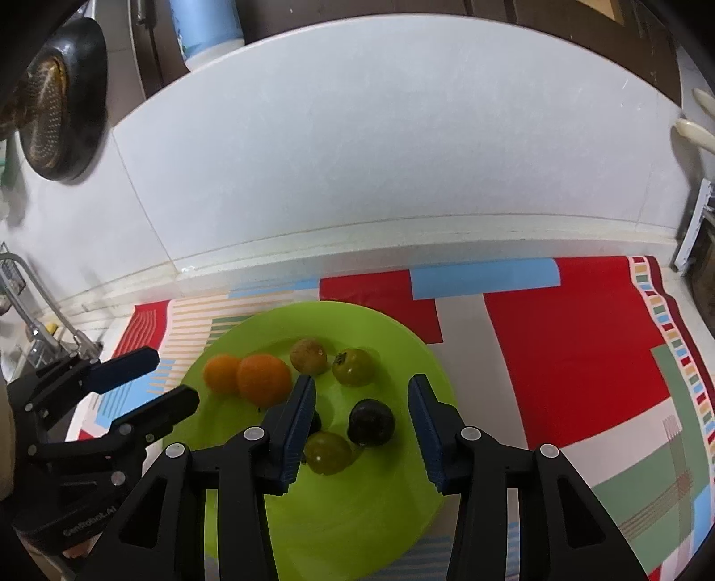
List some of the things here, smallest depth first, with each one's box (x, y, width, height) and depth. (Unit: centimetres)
- green plate: [164, 302, 292, 279], 12.1 cm
- green tomato: [304, 431, 49, 44], 14.1 cm
- orange fruit: [236, 354, 57, 54], 17.0 cm
- green tomato: [332, 349, 43, 38], 17.7 cm
- orange fruit: [202, 354, 39, 41], 17.8 cm
- small brown fruit: [290, 338, 39, 38], 19.1 cm

